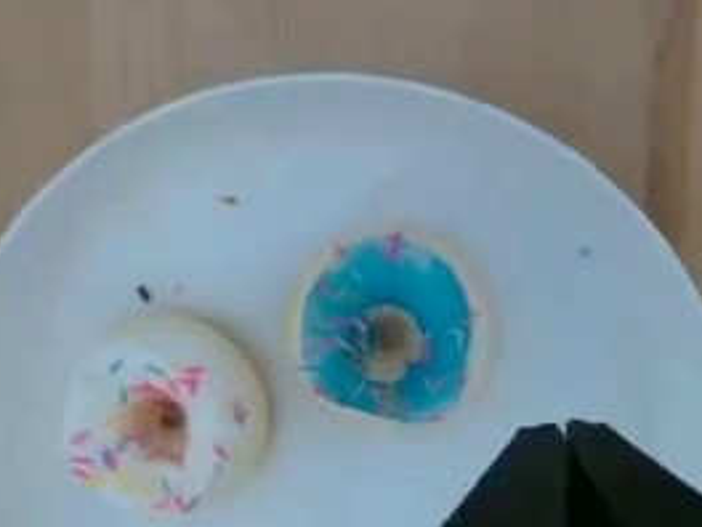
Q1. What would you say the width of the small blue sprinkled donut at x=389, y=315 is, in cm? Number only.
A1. 4.6

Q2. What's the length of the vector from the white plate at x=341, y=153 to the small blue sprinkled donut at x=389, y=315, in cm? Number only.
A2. 4.2

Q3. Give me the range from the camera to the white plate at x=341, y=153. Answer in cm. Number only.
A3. 21.1

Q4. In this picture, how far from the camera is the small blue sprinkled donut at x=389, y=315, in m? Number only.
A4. 0.206

